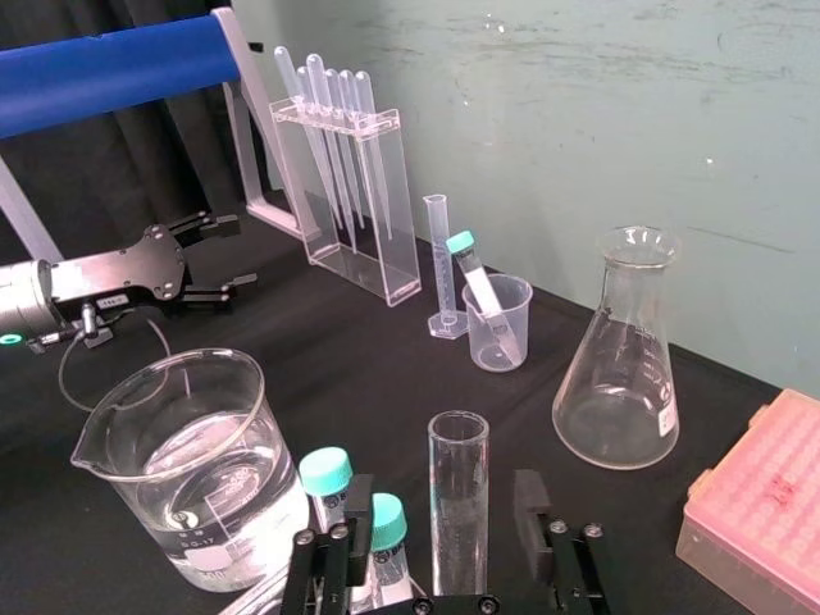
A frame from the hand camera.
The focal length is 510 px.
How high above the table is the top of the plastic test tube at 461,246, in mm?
Its top is 107 mm up.
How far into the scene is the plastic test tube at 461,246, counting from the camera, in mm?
The depth is 404 mm.
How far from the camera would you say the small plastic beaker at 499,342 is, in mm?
Looks like 418 mm.
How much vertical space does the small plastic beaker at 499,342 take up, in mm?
Its top is 63 mm up.
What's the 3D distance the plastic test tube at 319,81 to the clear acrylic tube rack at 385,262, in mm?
Just about 181 mm.
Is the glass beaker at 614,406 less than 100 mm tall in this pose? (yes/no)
no
